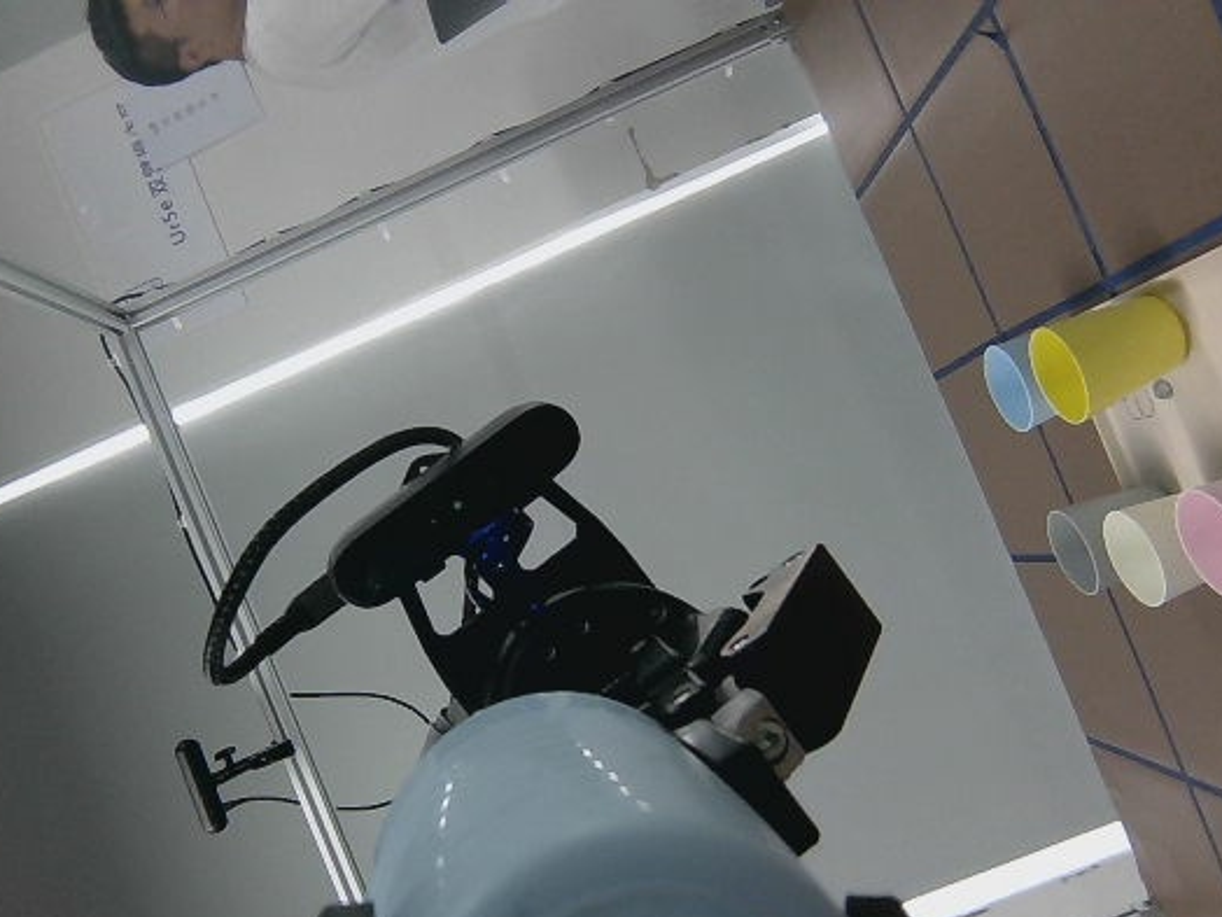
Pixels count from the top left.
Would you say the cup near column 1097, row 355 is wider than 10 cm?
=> No.
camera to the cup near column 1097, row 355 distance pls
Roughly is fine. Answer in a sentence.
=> The cup near column 1097, row 355 has a depth from the camera of 77 cm.
